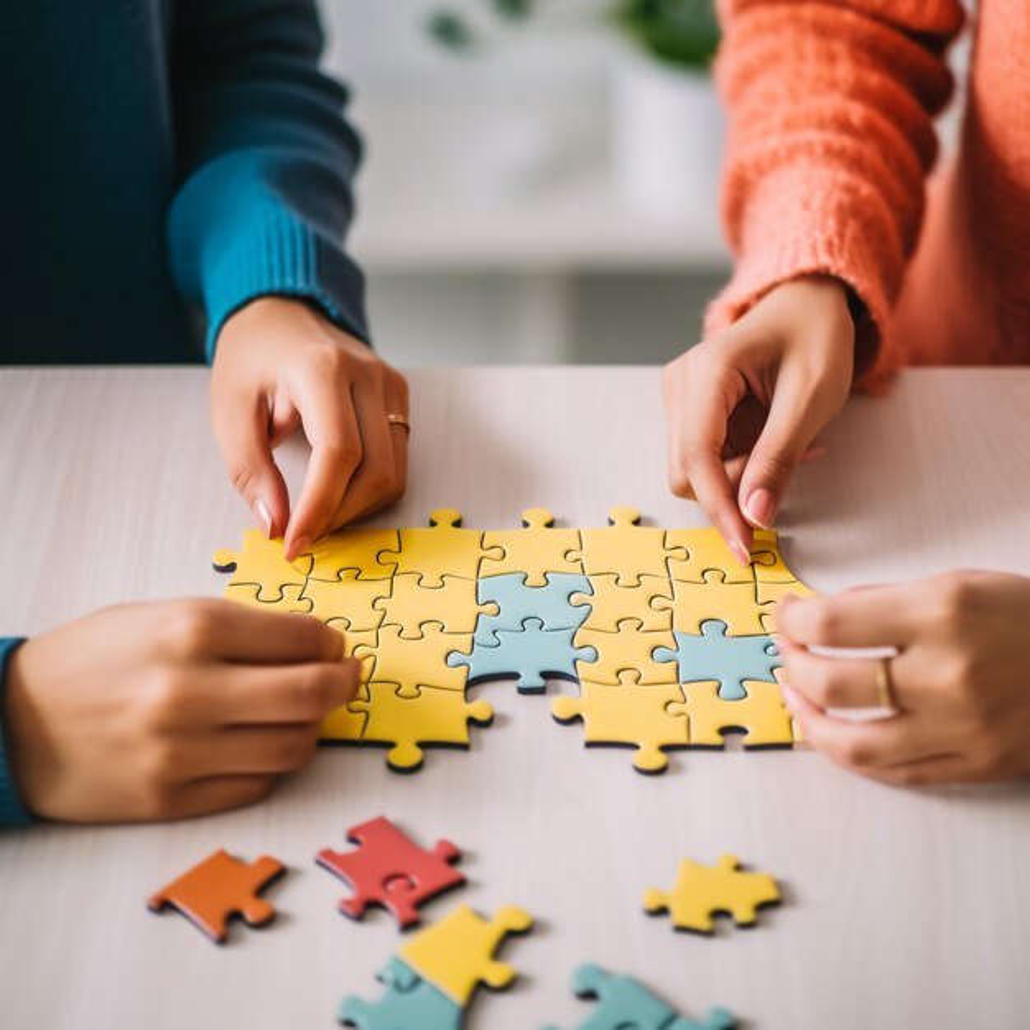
How wide is the blue puzzle piece @ column 525, row 657 from the gripper's point of view (centimeters)? Number only. -> 7.2
How wide is the ribbed cuff @ column 818, row 249, so I know how far to open the claw (centimeters)? Number only. -> 10.3
What's the distance between the orange puzzle piece @ column 221, row 894 and the yellow puzzle piece @ column 417, row 721 (centimeters)? Number only. -> 12.8
Work out how long the yellow puzzle piece @ column 417, row 721 is. Use centimeters. Number only. -> 6.6
